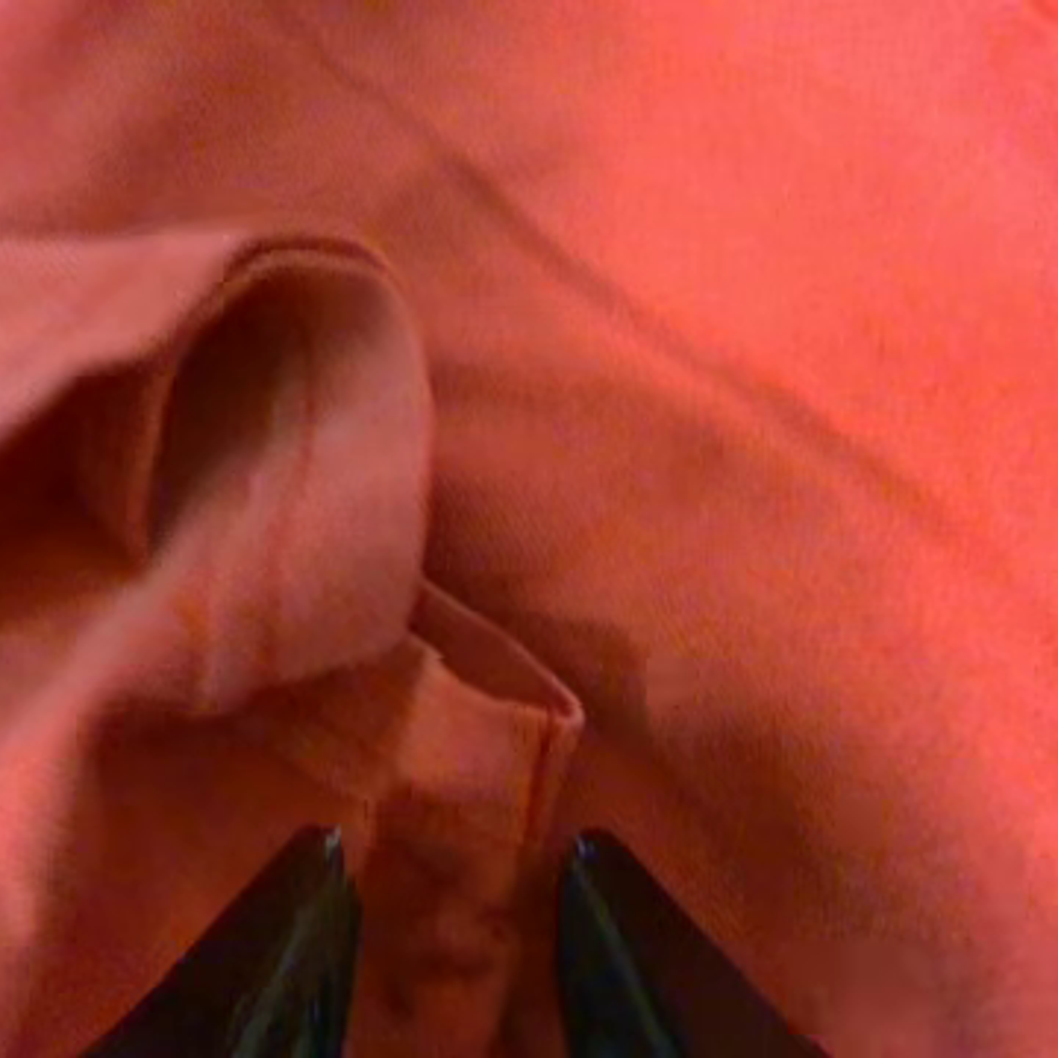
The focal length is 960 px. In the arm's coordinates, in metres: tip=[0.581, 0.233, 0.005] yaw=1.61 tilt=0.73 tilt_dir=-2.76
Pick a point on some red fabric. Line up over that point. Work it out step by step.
Red fabric: pixel (462, 427)
Spot straight below the gripper: (454, 873)
Offset right in the image ≈ 0.000 m
Offset up in the image ≈ 0.050 m
Image right, in the arm's axes = (cos(yaw), sin(yaw)) = (cos(1.61), sin(1.61)) = (-0.039, 0.999)
Image up, in the arm's axes = (-sin(yaw), cos(yaw)) = (-0.999, -0.039)
Move = offset right × image right + offset up × image up = 0.000 × (-0.039, 0.999) + 0.050 × (-0.999, -0.039) = (-0.050, -0.002) m
Target = tip + move = (0.581, 0.233) + (-0.050, -0.002) = (0.531, 0.231) m
Length of the move = √((-0.050)² + (-0.002)²) = 0.050 m
Lined up before the move (within 0.02 m)? 0.050 ≥ 0.02, so no
